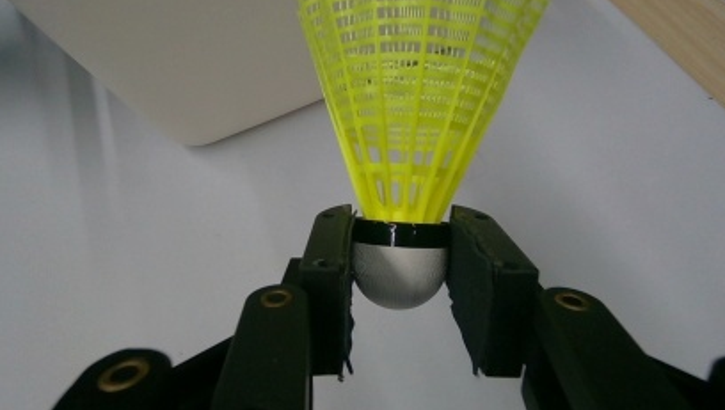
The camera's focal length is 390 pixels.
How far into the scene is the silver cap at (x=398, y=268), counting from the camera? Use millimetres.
Roughly 86 mm.
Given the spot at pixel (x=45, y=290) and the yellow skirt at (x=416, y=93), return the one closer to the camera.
The yellow skirt at (x=416, y=93).
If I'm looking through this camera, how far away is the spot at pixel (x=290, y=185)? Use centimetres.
Roughly 25.8 cm.
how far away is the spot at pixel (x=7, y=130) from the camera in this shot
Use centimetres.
Roughly 30.2 cm.
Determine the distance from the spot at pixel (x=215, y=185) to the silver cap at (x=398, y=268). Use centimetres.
Roughly 20.9 cm.
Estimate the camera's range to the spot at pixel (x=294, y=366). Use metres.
Roughly 0.053 m.
